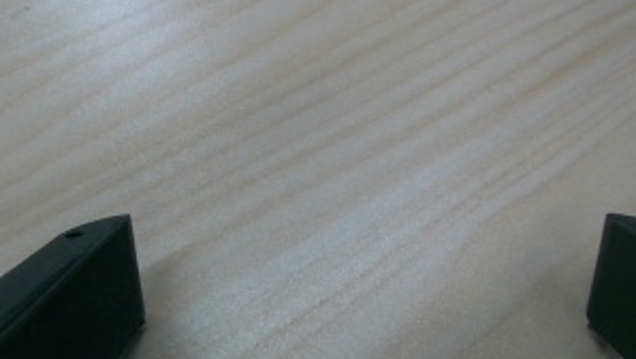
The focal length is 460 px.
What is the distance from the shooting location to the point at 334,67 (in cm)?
14.7

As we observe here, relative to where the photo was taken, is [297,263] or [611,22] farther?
[611,22]

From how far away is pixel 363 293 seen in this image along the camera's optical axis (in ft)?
0.37

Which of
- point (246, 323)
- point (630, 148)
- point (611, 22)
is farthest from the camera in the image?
point (611, 22)

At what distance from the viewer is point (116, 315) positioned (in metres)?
0.08

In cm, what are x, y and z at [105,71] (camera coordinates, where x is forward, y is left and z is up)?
(14.6, 6.6, 3.3)

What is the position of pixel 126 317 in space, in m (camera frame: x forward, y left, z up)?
(0.084, 0.035, -0.025)

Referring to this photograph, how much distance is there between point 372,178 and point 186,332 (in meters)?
0.06

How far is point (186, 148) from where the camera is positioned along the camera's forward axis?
0.13 metres

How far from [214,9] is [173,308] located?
0.10 meters

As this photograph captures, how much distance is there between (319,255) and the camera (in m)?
0.12

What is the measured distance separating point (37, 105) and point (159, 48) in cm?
4.0

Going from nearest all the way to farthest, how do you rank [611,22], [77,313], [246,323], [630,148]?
[77,313], [246,323], [630,148], [611,22]

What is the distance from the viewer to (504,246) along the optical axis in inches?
4.67

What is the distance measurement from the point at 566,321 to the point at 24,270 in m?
0.11

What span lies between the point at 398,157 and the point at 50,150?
0.10 metres

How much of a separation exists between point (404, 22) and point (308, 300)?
0.10 m

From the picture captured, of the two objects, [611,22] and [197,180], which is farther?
[611,22]

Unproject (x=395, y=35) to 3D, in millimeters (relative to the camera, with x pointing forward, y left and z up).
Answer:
(154, -26, 47)

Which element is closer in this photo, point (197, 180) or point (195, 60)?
point (197, 180)

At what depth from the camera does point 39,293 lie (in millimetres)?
63

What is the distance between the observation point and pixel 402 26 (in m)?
0.16

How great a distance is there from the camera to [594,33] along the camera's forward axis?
15.6 cm
